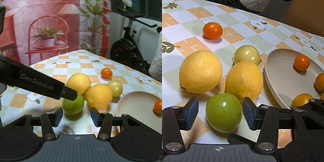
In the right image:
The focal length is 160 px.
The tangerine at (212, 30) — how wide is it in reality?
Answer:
4.2 centimeters
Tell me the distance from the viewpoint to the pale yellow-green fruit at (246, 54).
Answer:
25.6 centimeters
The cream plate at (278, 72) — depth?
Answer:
30.0 centimeters
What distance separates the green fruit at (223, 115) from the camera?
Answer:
16.9 centimeters
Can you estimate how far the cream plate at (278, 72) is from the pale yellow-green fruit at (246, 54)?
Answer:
9.1 centimeters
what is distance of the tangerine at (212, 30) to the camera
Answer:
30.4 centimeters
